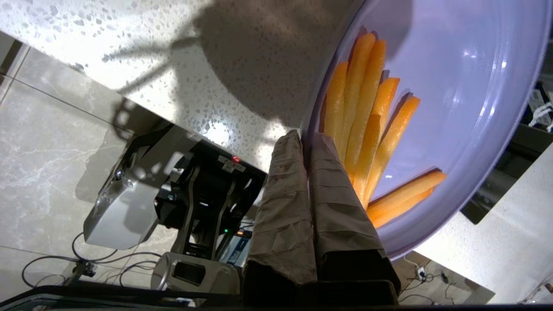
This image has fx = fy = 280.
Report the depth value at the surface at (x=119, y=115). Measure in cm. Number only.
96.9
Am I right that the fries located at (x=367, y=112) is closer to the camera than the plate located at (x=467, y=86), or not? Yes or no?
yes
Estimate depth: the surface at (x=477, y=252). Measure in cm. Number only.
57.1
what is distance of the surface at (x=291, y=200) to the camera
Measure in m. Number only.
0.093
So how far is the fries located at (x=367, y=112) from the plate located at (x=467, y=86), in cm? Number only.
9.9
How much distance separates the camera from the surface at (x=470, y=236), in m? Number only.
0.530
